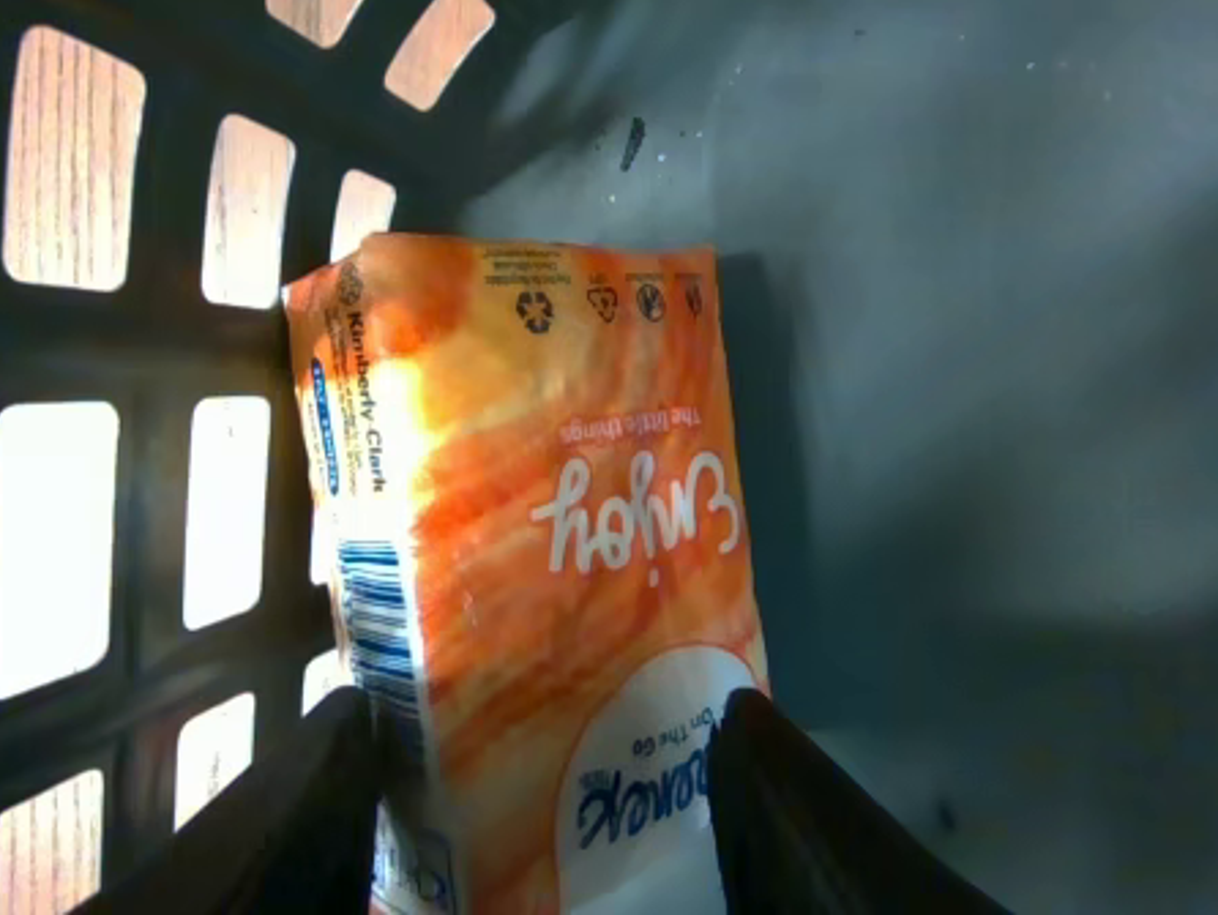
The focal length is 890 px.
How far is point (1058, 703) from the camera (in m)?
0.121
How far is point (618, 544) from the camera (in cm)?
9.4
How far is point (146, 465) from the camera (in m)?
0.085
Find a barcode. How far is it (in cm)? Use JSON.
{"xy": [378, 624], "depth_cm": 8.5}
